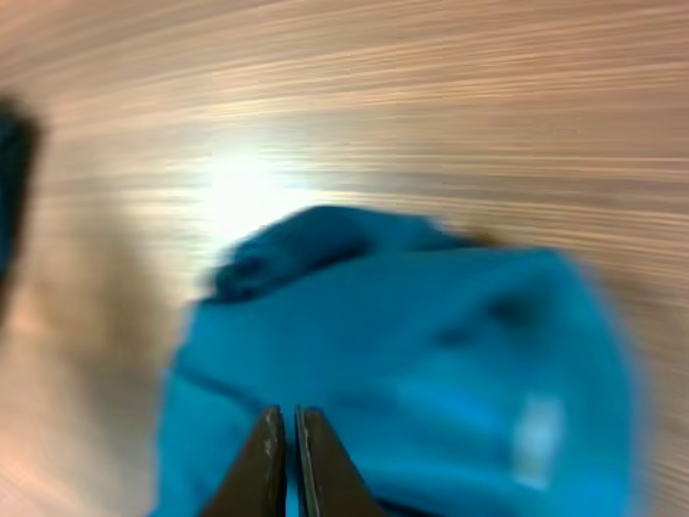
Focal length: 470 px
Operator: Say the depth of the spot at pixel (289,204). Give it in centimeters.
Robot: 31.5 cm.
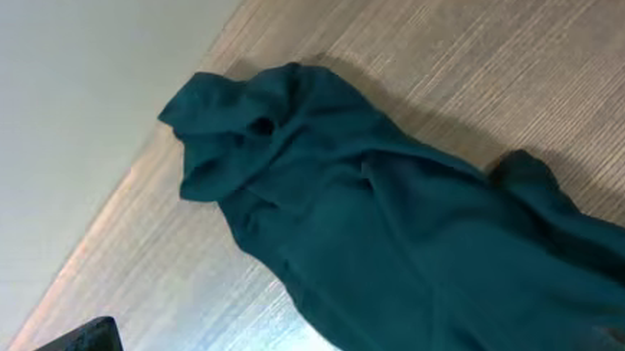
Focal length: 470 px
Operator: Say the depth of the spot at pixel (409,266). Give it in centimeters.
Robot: 29.3 cm.
